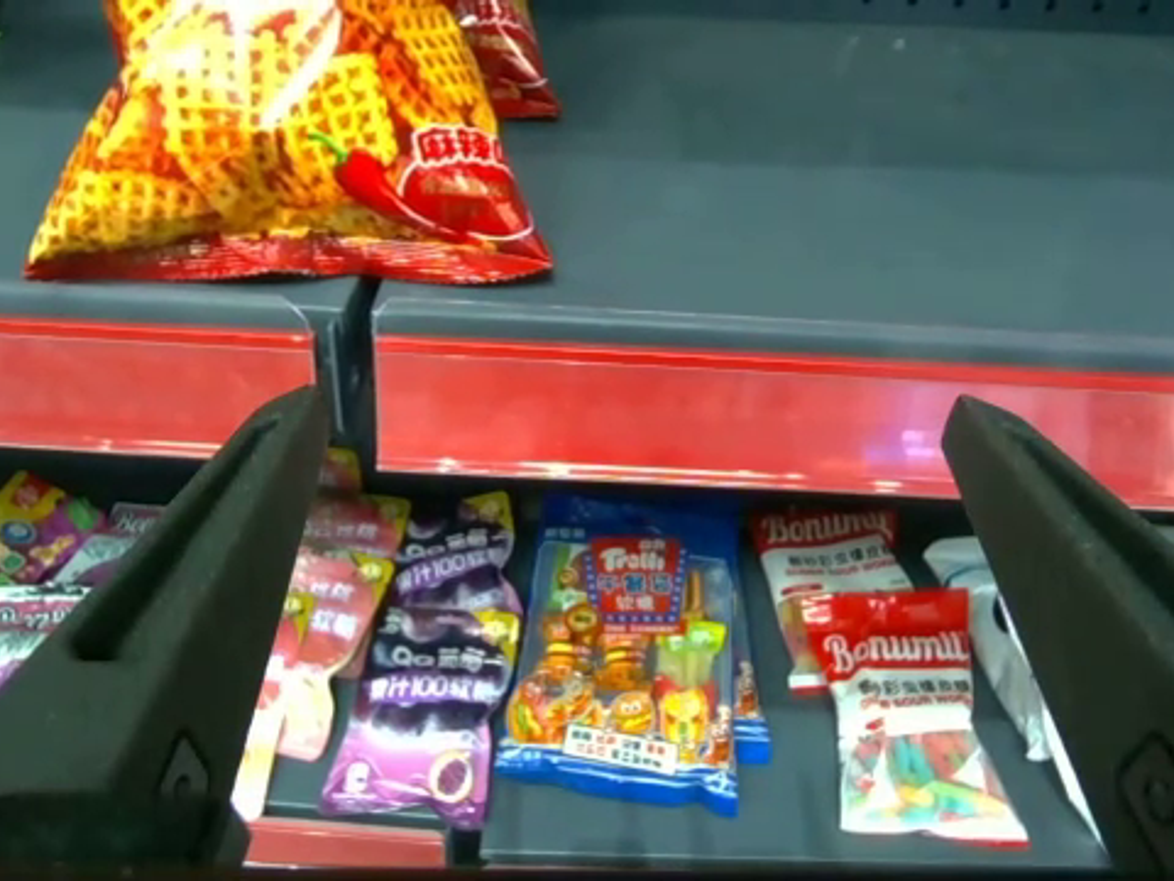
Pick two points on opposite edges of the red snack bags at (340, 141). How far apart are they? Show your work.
Actual size ≈ 10.6 cm
Edge pixels: (77, 141), (500, 141)
Apparent size = 500 - 77 = 423 px
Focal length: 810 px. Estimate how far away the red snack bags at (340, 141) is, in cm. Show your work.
Depth = focal length * actual size / apparent size = 810 * 10.6 / 423 = 20.3 cm
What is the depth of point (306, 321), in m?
0.210
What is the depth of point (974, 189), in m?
0.266
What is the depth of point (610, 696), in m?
0.486
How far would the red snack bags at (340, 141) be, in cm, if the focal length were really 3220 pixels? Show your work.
Depth = focal length * actual size / apparent size = 3220 * 10.6 / 423 = 80.7 cm
